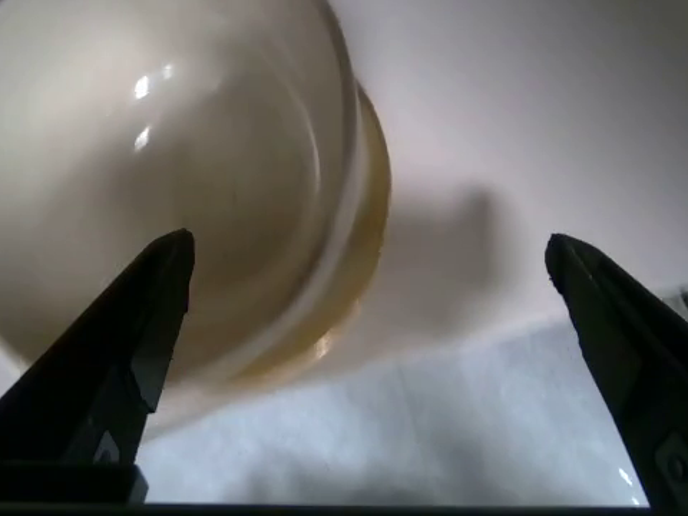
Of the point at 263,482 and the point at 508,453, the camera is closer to the point at 508,453.
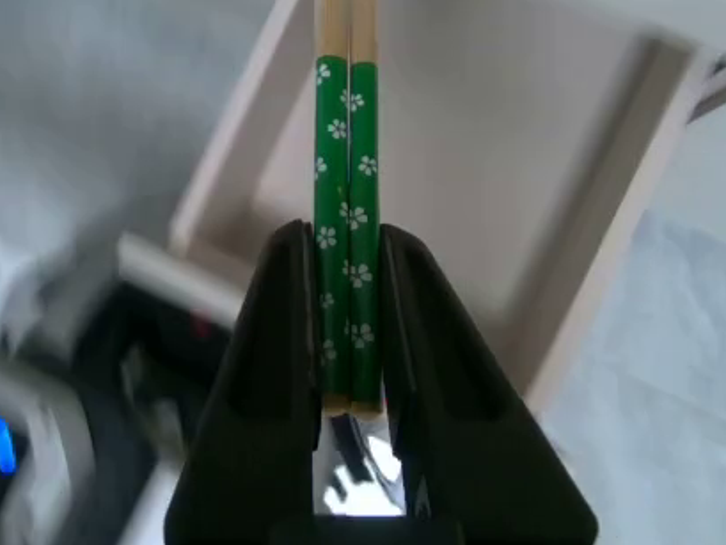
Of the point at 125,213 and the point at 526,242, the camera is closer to the point at 526,242.
